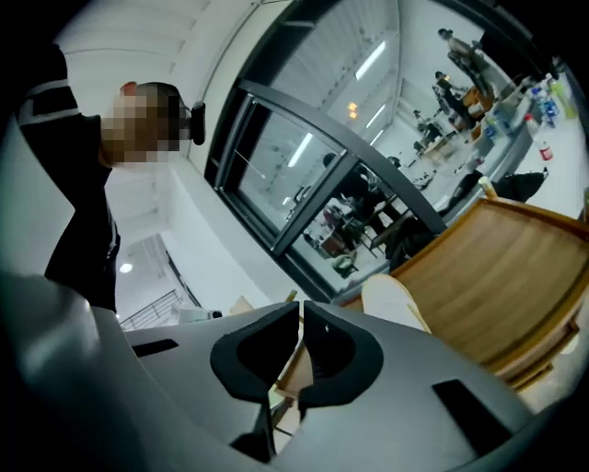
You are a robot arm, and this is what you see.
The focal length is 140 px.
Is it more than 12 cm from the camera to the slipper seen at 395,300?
Yes.
